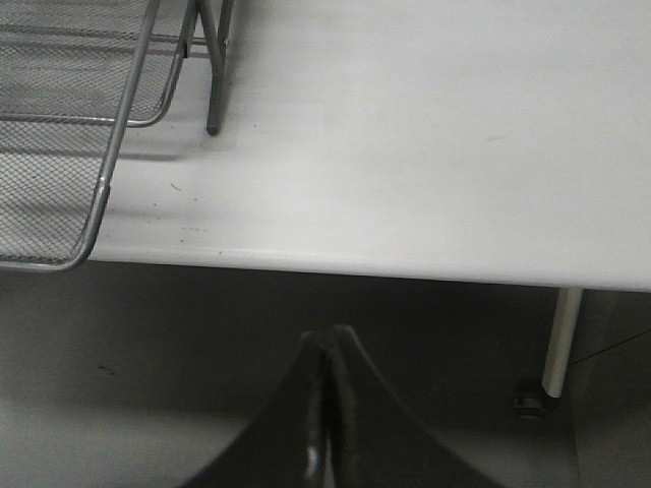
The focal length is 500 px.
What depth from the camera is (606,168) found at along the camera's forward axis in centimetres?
41.9

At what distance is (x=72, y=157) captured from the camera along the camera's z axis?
427mm

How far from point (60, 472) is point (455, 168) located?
3.115 ft

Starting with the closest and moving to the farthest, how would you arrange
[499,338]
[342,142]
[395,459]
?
[395,459]
[342,142]
[499,338]

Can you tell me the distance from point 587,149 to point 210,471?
44.5 cm

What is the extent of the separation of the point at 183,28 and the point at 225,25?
9.5cm

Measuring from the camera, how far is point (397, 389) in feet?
3.214

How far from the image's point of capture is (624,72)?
0.463 meters

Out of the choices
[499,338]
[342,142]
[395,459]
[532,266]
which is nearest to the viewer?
[395,459]

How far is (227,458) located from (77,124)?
1.445ft

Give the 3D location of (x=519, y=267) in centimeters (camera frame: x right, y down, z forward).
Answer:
(15.0, 2.7, 38.2)

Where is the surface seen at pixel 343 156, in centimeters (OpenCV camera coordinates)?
(1.8, -6.5, 42.6)

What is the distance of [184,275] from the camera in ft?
3.247

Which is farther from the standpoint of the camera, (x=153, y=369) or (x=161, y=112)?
(x=153, y=369)

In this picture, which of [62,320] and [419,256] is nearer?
[419,256]

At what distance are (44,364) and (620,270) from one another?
3.476ft

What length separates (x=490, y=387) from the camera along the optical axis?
38.13 inches

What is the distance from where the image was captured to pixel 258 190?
412mm

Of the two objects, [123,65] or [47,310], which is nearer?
[123,65]

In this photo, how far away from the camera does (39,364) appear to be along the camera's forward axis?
1038 millimetres

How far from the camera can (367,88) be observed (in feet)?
1.499

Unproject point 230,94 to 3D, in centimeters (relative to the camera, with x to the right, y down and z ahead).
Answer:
(-8.3, -12.5, 45.4)

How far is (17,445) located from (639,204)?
1.104 m
